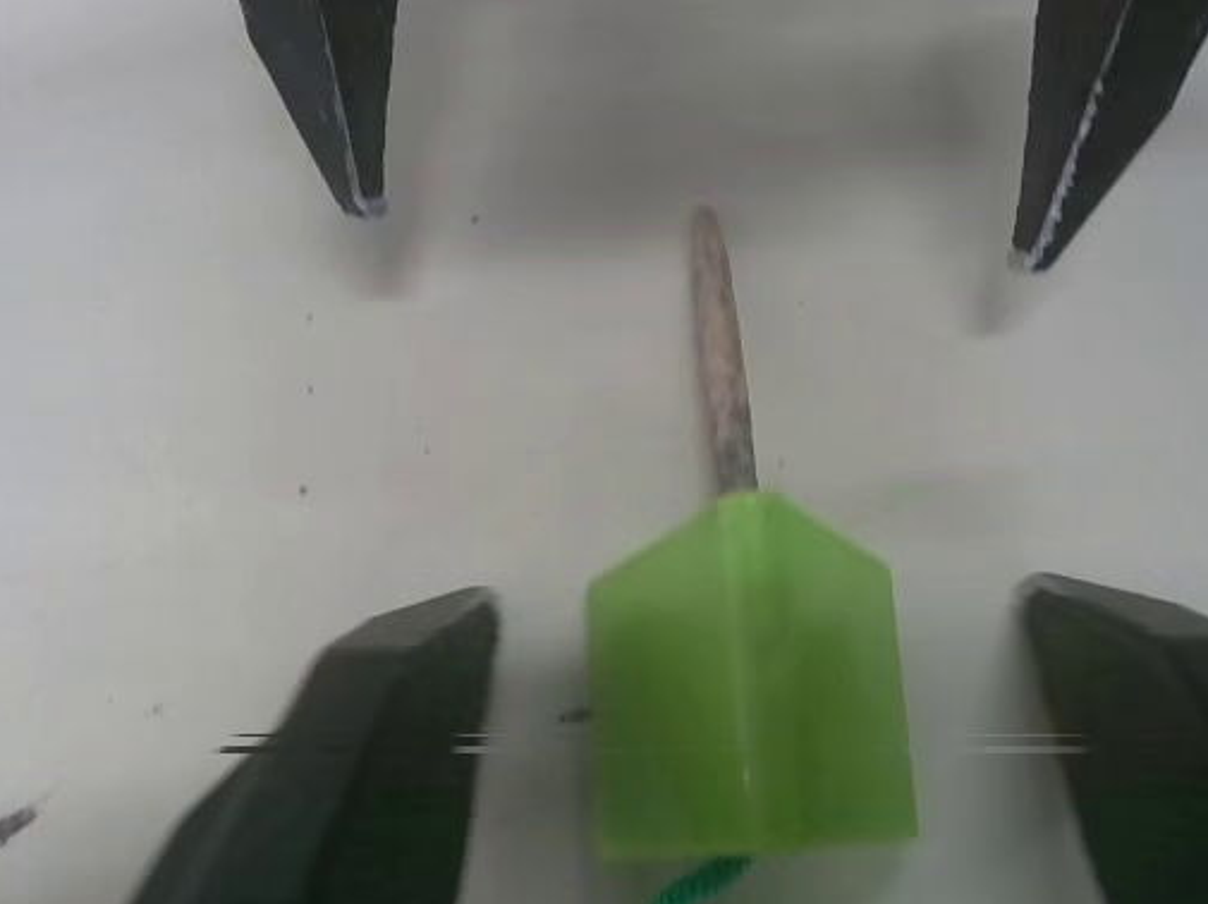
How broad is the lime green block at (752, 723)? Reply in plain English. It's about 0.031 meters across.
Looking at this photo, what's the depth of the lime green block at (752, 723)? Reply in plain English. 0.074 meters, roughly.
